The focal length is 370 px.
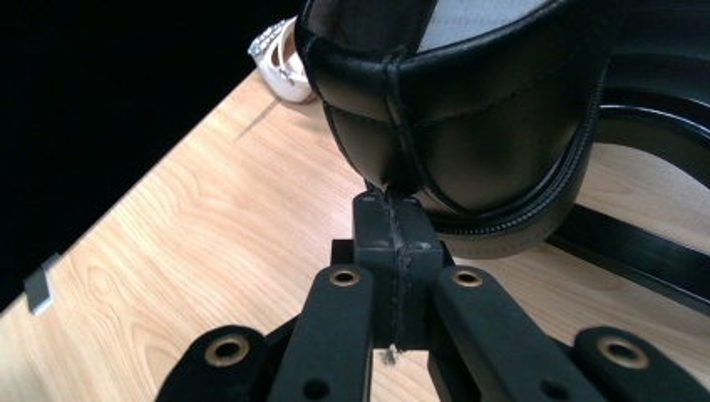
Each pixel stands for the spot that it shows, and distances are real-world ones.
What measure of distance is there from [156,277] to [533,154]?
320 millimetres

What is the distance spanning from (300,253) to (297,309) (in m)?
0.04

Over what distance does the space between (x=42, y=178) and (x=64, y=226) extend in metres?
0.06

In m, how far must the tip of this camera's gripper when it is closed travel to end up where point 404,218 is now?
0.02

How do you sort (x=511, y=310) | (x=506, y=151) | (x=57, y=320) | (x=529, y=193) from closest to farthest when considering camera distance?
(x=511, y=310) < (x=506, y=151) < (x=529, y=193) < (x=57, y=320)

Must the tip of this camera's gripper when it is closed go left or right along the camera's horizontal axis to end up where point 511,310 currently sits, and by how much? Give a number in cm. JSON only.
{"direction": "right", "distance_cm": 1.9}

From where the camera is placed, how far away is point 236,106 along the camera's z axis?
42.2cm

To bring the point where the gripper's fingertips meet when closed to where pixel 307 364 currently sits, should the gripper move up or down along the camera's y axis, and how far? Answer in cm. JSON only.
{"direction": "down", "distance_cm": 1.7}

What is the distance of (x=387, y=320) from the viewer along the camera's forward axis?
0.08 meters

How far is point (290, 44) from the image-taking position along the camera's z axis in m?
0.35

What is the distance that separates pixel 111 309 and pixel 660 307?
1.316ft

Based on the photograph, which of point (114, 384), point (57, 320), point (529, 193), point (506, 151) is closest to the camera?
point (506, 151)

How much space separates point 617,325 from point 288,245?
222 mm

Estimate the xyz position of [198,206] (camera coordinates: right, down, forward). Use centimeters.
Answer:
(-15.0, 0.6, 35.1)

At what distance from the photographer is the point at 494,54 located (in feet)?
0.22

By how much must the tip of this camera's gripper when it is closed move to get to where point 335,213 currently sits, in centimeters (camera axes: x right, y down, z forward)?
(-2.4, 0.4, 18.5)

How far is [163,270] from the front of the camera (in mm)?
322

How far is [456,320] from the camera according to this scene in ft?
0.21

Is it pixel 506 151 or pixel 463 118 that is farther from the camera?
pixel 506 151

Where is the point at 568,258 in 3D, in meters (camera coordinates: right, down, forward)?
(0.133, 0.036, 0.225)

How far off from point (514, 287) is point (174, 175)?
0.34m

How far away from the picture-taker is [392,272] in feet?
0.27

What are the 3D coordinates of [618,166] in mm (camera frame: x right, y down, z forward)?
(180, -23, 246)

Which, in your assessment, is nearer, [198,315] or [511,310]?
[511,310]

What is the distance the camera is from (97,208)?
0.43m

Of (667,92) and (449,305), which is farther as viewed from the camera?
(667,92)

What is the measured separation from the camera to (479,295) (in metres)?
0.07
